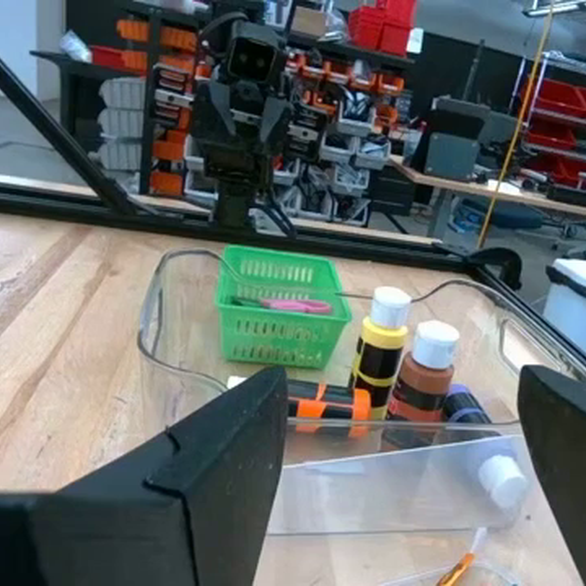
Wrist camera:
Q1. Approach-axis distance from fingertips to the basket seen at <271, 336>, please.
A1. 30.1 cm

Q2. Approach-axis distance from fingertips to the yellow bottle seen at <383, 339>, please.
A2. 24.4 cm

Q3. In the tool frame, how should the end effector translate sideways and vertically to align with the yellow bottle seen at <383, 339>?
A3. 1.2 cm to the right; 10.6 cm down

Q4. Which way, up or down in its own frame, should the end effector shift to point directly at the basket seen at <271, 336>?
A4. down

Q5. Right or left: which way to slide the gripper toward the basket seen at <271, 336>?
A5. left

